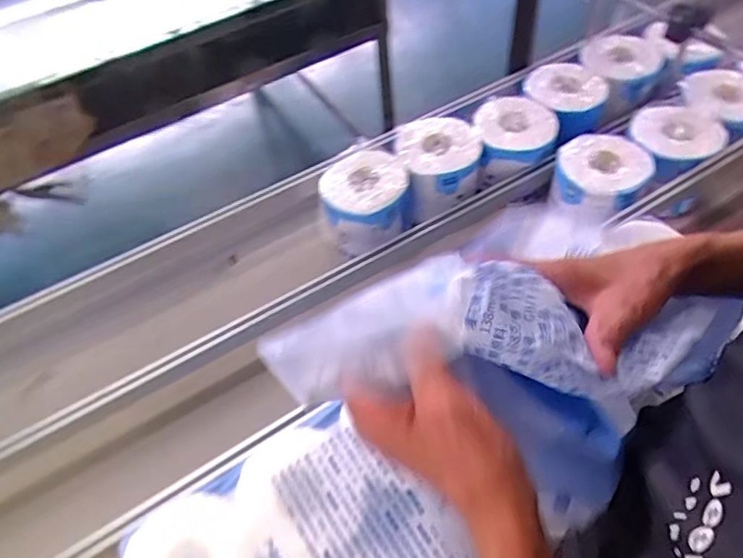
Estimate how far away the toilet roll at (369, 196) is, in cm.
78.6
